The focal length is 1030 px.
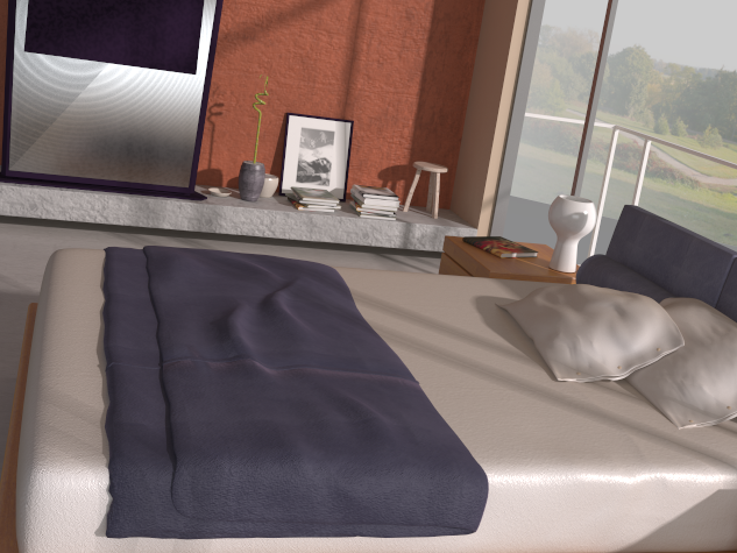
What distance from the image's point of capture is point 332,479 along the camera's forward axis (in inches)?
95.1

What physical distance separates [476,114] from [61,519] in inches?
204

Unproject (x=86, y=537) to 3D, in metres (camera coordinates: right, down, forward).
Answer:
(-0.61, 0.57, 2.34)

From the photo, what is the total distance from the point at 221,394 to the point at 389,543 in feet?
1.88

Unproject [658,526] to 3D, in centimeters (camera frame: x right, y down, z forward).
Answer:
(77, 67, 275)

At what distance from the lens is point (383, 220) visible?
6.67 meters

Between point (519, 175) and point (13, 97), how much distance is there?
18983 millimetres

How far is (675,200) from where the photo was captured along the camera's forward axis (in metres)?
22.7

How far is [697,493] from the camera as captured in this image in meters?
2.75

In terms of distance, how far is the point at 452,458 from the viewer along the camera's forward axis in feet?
8.44

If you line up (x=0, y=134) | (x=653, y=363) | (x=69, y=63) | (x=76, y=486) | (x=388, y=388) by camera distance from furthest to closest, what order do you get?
(x=0, y=134) → (x=69, y=63) → (x=653, y=363) → (x=388, y=388) → (x=76, y=486)

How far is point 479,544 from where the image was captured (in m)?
2.61

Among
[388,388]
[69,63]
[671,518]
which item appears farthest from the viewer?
[69,63]

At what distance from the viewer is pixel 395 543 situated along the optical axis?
2.55m

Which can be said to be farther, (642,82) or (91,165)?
(642,82)

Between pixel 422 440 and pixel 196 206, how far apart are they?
400 cm

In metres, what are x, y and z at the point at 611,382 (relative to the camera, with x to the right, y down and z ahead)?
(0.79, 0.34, 3.32)

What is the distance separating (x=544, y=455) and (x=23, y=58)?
443 centimetres

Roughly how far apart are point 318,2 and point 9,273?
2.68 meters

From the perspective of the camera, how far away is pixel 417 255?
7.05 meters

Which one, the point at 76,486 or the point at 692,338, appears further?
the point at 692,338

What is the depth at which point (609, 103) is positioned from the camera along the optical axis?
22.9 metres

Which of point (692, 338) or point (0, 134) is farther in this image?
point (0, 134)
